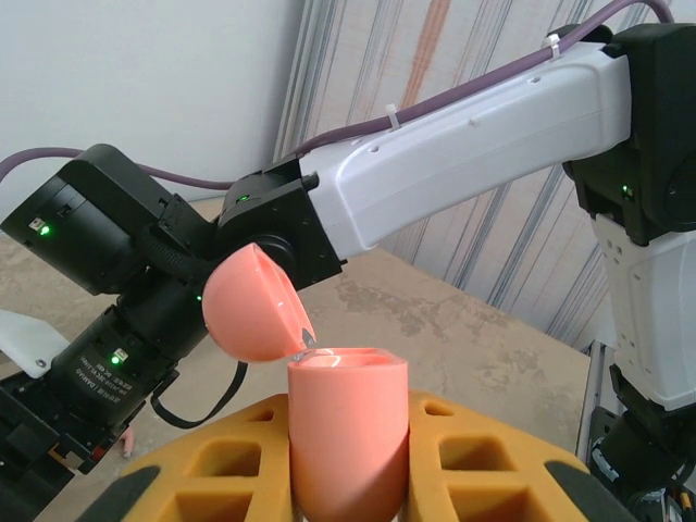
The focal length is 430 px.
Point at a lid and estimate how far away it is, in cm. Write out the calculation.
Position in the image: (248, 305)
Opposite edges: (224, 259), (278, 359)
Apparent size = sqrt((278 - 224)**2 + (359 - 259)**2) = 114 px
Real size ~ 1.9 cm
Depth = focal length * real size / apparent size = 430 * 1.9 / 114 = 7.2 cm
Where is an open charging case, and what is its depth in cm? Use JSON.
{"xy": [348, 435], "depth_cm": 6.4}
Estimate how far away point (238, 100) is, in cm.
88.3
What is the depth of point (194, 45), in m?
0.74
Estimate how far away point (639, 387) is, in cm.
38.2
